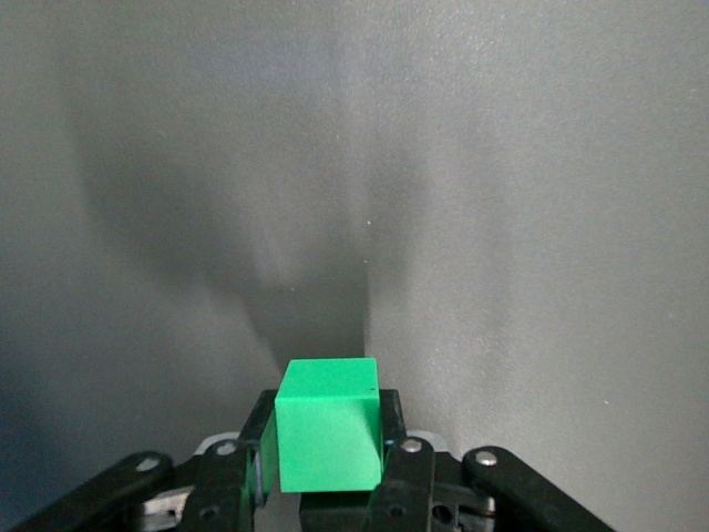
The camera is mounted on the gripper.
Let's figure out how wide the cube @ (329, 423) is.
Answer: Around 3.3 centimetres, I'd say.
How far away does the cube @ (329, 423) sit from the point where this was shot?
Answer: Approximately 13.6 centimetres.
